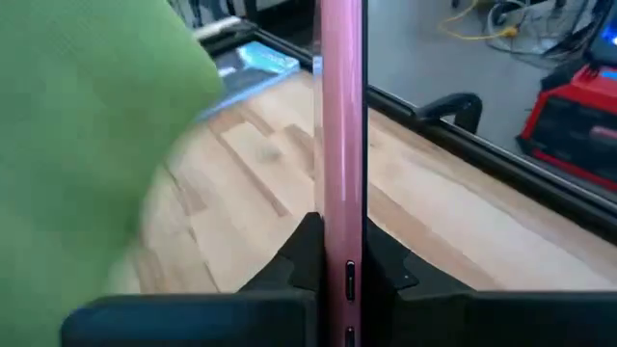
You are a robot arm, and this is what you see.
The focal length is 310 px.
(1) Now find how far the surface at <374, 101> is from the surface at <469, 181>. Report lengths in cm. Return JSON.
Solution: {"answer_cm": 16.8}
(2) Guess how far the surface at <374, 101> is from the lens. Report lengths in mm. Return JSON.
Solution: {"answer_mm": 430}
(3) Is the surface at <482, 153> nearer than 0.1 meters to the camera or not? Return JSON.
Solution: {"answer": false}
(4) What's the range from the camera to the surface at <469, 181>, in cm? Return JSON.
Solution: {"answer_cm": 32.6}
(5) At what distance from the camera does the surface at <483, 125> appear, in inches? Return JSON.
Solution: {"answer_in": 68.7}
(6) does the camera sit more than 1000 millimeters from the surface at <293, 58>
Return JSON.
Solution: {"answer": false}
